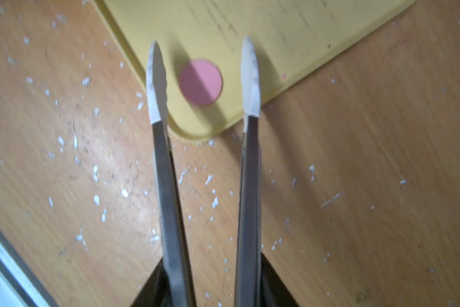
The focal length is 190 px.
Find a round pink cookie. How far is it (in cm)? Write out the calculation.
Pixel: (200, 81)
Edges: (182, 71), (219, 94)
Size in the image = √((219 - 182)² + (94 - 71)²) = 44 px
Physical size ≈ 4.3 cm
Depth = focal length · physical size / size in the image = 190 · 4.3 / 44 = 18.6 cm
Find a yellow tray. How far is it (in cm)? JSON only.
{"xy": [302, 23], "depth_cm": 20.0}
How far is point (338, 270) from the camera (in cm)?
21.8
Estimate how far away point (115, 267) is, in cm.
20.1
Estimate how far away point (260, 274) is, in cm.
7.6
